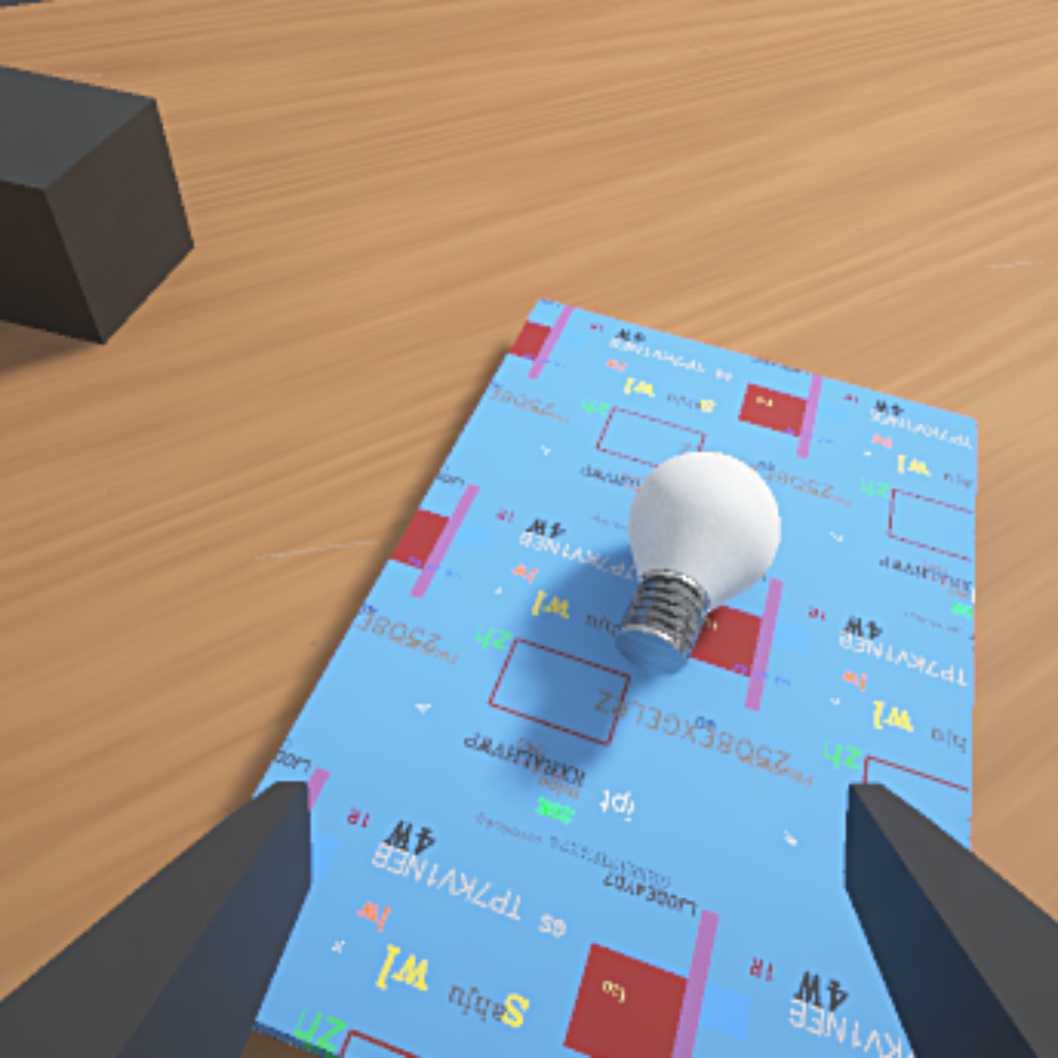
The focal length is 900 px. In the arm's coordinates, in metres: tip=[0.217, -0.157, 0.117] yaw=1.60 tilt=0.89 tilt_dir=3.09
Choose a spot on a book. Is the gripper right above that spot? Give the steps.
Book: at (619, 816)
Going straight down, the gripper lands at: (561, 891)
Offset right in the image ~ 0.010 m
Offset up in the image ~ 0.013 m
Image right, in the arm's axes = (cos(yaw), sin(yaw)) = (cos(1.60), sin(1.60)) = (-0.029, 1.000)
Image up, in the arm's axes = (-sin(yaw), cos(yaw)) = (-1.000, -0.029)
Move = offset right * image right + offset up * image up = 0.010 * (-0.029, 1.000) + 0.013 * (-1.000, -0.029) = (-0.013, 0.010) m
Goal = tip + move = (0.217, -0.157) + (-0.013, 0.010) = (0.204, -0.147) m
Distance to move = sqrt((-0.013)**2 + 0.010**2) = 0.016 m
Lined up (within 0.02 m)? 0.016 < 0.02, so yes
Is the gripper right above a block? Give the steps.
Block: at (38, 201)
Going straight down, the gripper lands at: (561, 891)
Offset right in the image ~ -0.123 m
Offset up in the image ~ 0.135 m
Image right, in the arm's axes = (cos(yaw), sin(yaw)) = (cos(1.60), sin(1.60)) = (-0.029, 1.000)
Image up, in the arm's axes = (-sin(yaw), cos(yaw)) = (-1.000, -0.029)
Move = offset right * image right + offset up * image up = -0.123 * (-0.029, 1.000) + 0.135 * (-1.000, -0.029) = (-0.131, -0.127) m
Goal = tip + move = (0.217, -0.157) + (-0.131, -0.127) = (0.086, -0.284) m
Distance to move = sqrt((-0.131)**2 + (-0.127)**2) = 0.182 m
Lined up (within 0.02 m)? 0.182 >= 0.02, so no
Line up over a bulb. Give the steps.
Bulb: at (693, 552)
Going straight down, the gripper lands at: (561, 891)
Offset right in the image ~ 0.022 m
Offset up in the image ~ 0.052 m
Image right, in the arm's axes = (cos(yaw), sin(yaw)) = (cos(1.60), sin(1.60)) = (-0.029, 1.000)
Image up, in the arm's axes = (-sin(yaw), cos(yaw)) = (-1.000, -0.029)
Move = offset right * image right + offset up * image up = 0.022 * (-0.029, 1.000) + 0.052 * (-1.000, -0.029) = (-0.053, 0.020) m
Goal = tip + move = (0.217, -0.157) + (-0.053, 0.020) = (0.164, -0.137) m
Distance to move = sqrt((-0.053)**2 + 0.020**2) = 0.057 m
Lined up already (within 0.02 m)? 0.057 >= 0.02, so no
